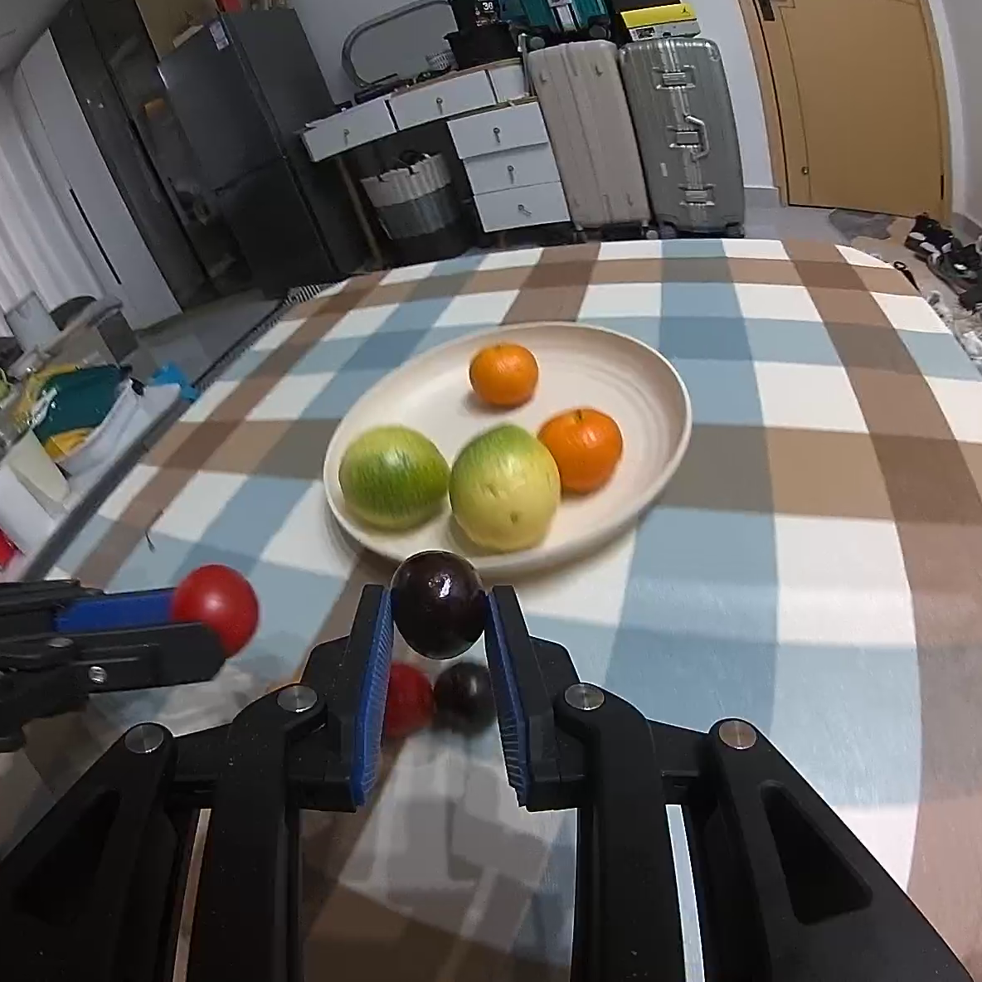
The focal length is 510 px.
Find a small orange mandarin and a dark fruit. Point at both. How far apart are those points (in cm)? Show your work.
Small orange mandarin: at (585, 440), depth ≈ 22.0 cm
Dark fruit: at (437, 594), depth ≈ 11.5 cm
Gap across the image ≈ 7.9 cm
Depth gap = 22.0 - 11.5 = 10.5 cm
Straight-line distance = √(gap across the image² + depth gap²) = √(7.9² + 10.5²) = 13.1 cm
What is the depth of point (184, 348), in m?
2.431
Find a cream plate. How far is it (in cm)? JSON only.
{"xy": [612, 373], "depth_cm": 29.0}
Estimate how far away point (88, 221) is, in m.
2.407
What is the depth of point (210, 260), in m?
2.466
